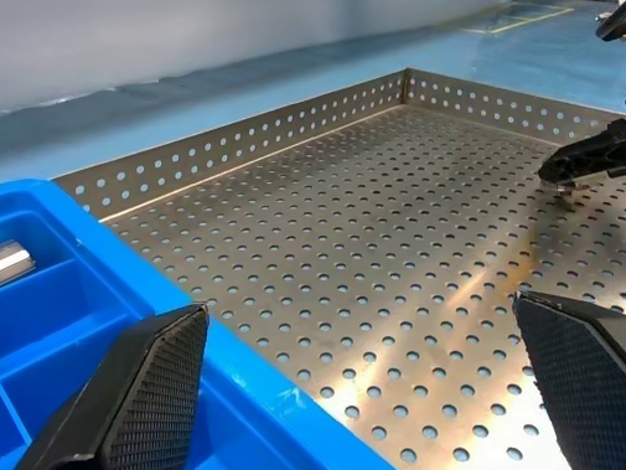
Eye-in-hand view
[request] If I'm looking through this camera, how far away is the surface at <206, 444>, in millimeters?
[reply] 176
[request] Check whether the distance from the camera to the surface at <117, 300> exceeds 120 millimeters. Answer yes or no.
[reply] Yes.
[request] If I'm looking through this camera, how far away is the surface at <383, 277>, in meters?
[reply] 0.287
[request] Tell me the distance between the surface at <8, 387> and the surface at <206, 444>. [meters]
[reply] 0.074
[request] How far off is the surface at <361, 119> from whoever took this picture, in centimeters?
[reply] 51.1
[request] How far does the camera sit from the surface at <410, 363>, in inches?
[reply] 9.1
